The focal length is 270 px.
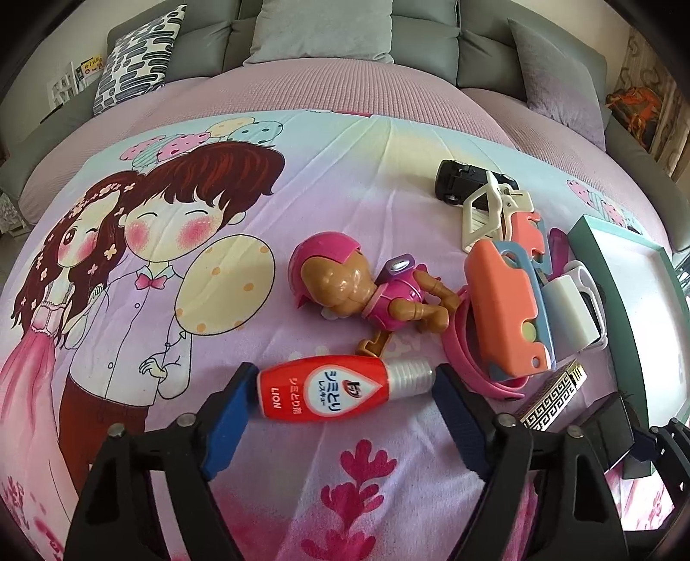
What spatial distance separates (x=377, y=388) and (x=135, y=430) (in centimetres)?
12.4

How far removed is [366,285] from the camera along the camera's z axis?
0.11 m

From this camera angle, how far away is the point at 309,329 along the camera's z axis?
128 millimetres

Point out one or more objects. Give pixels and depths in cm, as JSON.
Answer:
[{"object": "cartoon-print sheet", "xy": [181, 268], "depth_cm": 14.2}, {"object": "red bottle", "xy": [327, 390], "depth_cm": 9.7}]

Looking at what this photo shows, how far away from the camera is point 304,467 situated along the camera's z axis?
9.4cm

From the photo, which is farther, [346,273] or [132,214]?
[132,214]

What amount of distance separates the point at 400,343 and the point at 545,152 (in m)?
0.50

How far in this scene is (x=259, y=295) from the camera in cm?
13.6

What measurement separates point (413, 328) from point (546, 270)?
104 millimetres

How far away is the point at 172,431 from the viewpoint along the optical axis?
0.06 metres

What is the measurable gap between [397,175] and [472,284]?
0.385 feet

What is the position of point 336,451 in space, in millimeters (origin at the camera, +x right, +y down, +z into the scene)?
(-3, 65, 99)

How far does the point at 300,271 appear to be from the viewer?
0.361 feet

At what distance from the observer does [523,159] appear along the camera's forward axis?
250 mm

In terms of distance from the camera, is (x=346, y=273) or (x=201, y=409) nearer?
(x=201, y=409)

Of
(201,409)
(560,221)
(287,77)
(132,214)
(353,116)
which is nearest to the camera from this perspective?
(201,409)

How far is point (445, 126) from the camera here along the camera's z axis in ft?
1.01

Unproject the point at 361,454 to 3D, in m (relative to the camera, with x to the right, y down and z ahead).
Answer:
(0.007, 0.066, 0.098)
